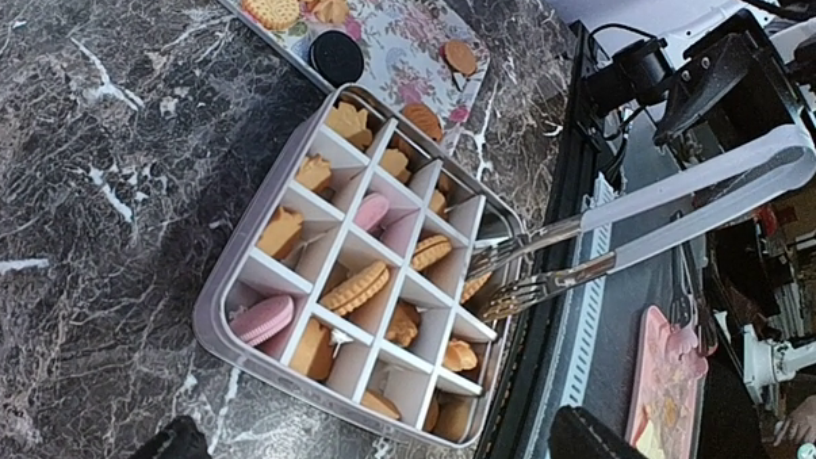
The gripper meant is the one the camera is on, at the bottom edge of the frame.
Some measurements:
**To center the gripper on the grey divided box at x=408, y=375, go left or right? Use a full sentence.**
To center on the grey divided box at x=408, y=375, the arm must translate right.

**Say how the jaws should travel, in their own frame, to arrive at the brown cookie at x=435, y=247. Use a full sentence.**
The hand-frame displacement from the fingertips to the brown cookie at x=435, y=247 is 3.7 centimeters to the right, 6.5 centimeters down and 19.7 centimeters forward.

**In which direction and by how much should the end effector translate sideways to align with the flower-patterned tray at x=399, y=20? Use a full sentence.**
The horizontal offset in the image from the tool tip to the flower-patterned tray at x=399, y=20 is 2.3 centimeters to the right.

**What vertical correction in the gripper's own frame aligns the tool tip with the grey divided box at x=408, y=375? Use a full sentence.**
The up/down move of the end effector in its own frame that lines it up with the grey divided box at x=408, y=375 is 12.7 centimeters down.

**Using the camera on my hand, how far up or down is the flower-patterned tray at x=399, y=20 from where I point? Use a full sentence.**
Looking through the wrist camera, the vertical separation between the gripper's forward line and the flower-patterned tray at x=399, y=20 is 6.7 centimeters up.

